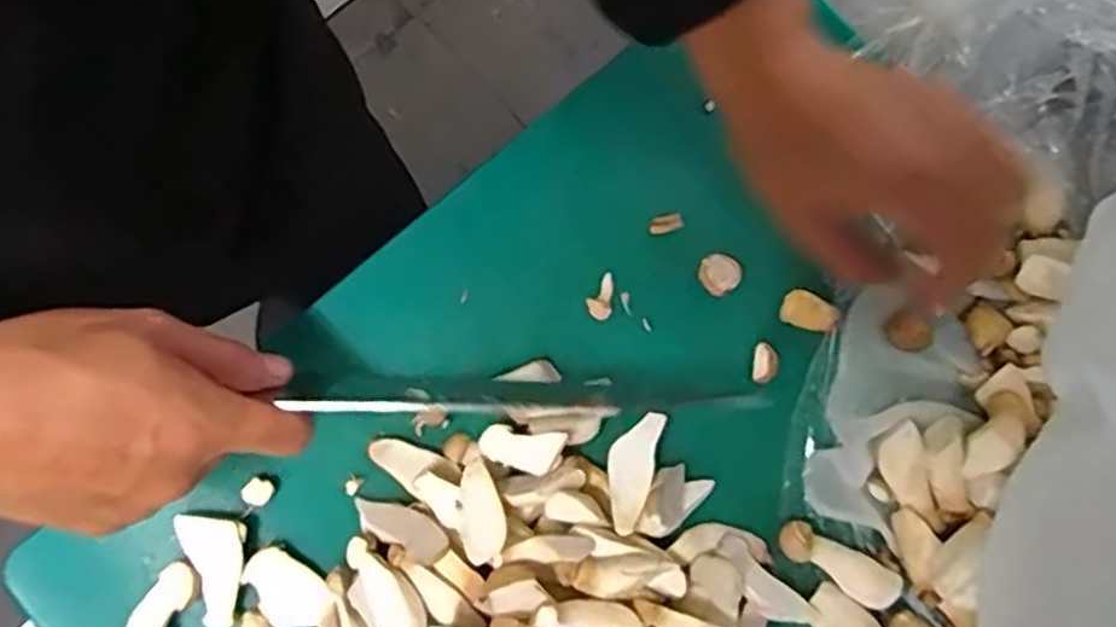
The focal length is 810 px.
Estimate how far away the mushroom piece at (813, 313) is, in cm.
41.4
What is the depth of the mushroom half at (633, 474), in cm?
38.7
